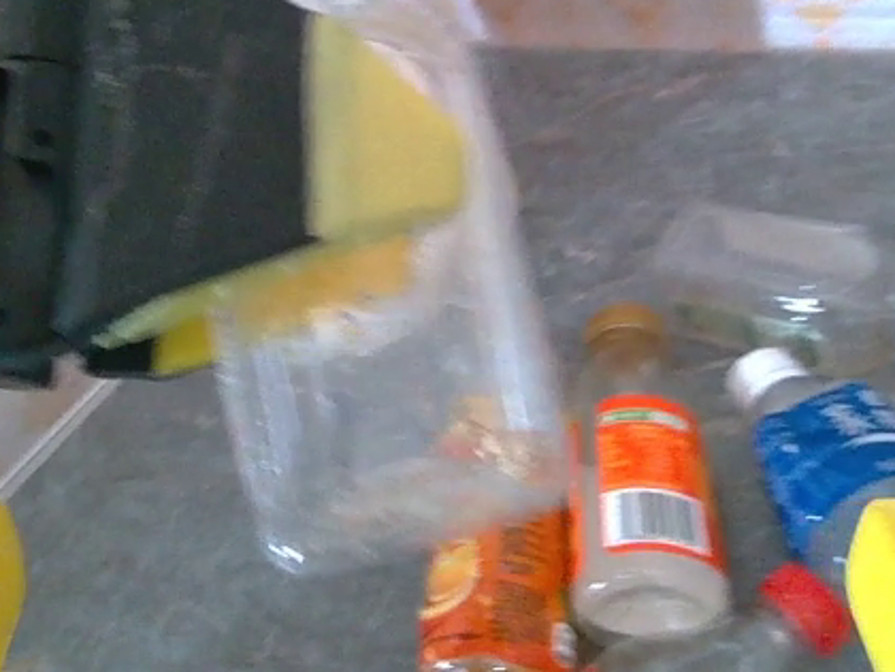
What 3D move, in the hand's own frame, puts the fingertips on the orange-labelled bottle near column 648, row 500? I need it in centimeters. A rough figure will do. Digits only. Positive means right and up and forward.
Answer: 8, -16, 17
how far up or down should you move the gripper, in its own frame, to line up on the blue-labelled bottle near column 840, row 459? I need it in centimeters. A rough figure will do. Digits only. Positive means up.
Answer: -13
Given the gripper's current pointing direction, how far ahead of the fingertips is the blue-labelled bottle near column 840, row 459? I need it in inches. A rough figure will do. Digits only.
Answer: 6
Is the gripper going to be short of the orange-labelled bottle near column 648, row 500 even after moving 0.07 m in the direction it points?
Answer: yes
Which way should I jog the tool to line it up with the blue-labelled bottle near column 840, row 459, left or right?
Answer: right
